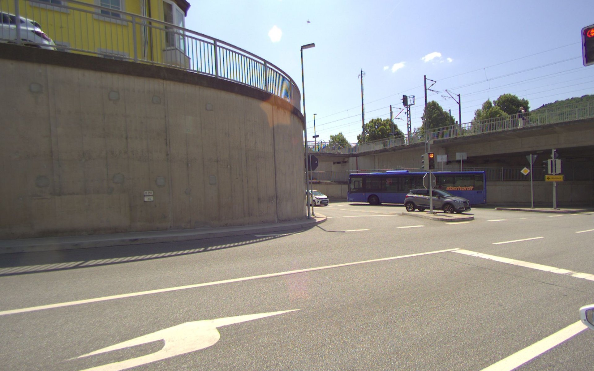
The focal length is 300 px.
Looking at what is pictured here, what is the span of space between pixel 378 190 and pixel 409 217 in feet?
47.8

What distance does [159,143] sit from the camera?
8.72 m

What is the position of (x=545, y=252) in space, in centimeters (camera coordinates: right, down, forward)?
(573, 145, 710)

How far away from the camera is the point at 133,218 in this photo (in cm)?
837

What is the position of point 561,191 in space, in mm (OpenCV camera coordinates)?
(24955, 387, 28935)

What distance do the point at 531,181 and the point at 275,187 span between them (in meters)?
27.8

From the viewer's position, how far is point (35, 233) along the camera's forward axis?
726 cm

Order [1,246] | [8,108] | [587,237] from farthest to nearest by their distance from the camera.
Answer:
[587,237], [8,108], [1,246]

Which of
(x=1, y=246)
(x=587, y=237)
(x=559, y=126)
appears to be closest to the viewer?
(x=1, y=246)

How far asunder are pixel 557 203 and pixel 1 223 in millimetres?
32610

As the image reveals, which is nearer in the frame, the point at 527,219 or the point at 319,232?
the point at 319,232

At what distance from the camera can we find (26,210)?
23.6ft

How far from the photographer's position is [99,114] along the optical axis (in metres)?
7.98

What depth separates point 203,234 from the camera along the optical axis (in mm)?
8402

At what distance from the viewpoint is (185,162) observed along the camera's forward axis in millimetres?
9184

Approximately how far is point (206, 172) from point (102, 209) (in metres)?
2.94

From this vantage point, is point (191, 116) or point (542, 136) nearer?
point (191, 116)

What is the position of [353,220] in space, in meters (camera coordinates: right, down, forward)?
(2.39, 1.40, 13.48)

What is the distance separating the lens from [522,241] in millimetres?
8503

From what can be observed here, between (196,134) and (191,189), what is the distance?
5.37 ft

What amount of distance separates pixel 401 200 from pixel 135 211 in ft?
57.7

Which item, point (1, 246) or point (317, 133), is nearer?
point (1, 246)

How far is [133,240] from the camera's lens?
740 centimetres
